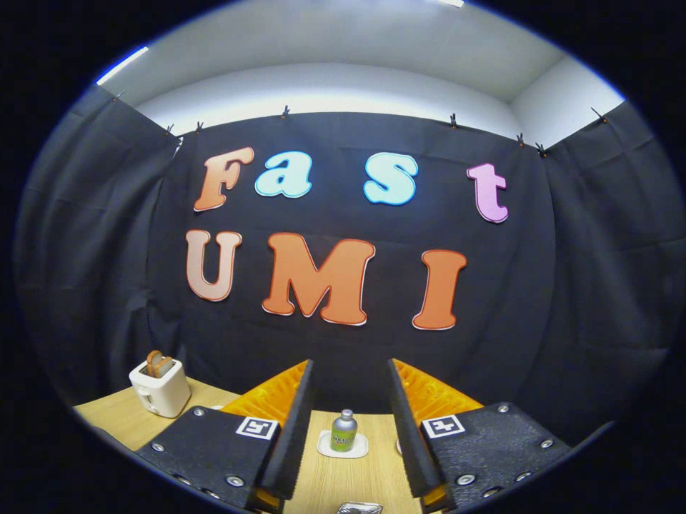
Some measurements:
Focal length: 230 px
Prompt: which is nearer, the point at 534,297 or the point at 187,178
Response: point at 534,297

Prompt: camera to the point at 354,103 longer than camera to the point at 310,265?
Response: yes

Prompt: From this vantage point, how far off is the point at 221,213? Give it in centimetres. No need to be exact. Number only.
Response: 83

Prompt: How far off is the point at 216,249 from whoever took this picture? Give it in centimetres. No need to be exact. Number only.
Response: 81

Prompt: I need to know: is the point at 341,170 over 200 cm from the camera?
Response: no

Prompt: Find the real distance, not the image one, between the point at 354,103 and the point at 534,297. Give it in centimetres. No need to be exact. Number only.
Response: 124

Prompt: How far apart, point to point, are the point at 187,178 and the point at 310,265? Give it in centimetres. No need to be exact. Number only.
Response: 80

